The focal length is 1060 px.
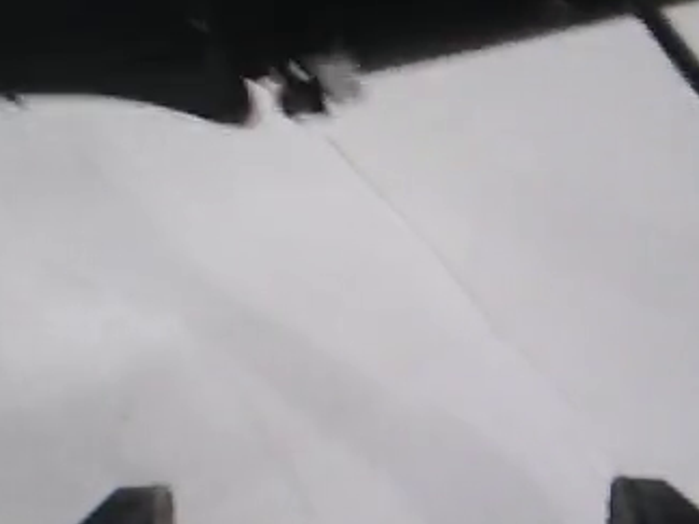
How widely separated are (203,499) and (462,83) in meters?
0.354

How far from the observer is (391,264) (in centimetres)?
66.5

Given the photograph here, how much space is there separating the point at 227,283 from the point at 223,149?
12.0 cm

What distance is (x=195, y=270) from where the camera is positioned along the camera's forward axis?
0.523 meters

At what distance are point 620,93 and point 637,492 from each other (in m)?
0.559

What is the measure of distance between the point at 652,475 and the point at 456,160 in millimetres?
236

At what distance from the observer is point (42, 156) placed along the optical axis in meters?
0.507

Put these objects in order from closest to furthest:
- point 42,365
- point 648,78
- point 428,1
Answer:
point 428,1 → point 42,365 → point 648,78

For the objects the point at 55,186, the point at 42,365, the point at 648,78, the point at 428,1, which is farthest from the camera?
the point at 648,78

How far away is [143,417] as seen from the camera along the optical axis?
1.416ft

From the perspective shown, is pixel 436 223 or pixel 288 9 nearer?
pixel 288 9

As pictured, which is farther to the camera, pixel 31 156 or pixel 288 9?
pixel 31 156

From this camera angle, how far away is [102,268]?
0.479 metres

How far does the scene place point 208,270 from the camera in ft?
1.738

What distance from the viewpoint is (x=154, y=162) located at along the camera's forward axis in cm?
56.5

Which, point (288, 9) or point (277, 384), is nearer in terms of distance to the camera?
point (288, 9)

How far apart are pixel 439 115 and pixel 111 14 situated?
0.477 meters

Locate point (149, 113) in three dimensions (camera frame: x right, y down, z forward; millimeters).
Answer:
(-111, -83, 599)

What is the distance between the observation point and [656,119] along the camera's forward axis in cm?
63.0

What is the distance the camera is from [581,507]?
2.009ft

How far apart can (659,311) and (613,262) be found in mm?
41

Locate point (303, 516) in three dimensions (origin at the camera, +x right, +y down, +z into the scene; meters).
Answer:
(-0.020, 0.108, 0.452)

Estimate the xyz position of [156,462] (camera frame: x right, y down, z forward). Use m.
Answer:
(-0.075, 0.079, 0.419)
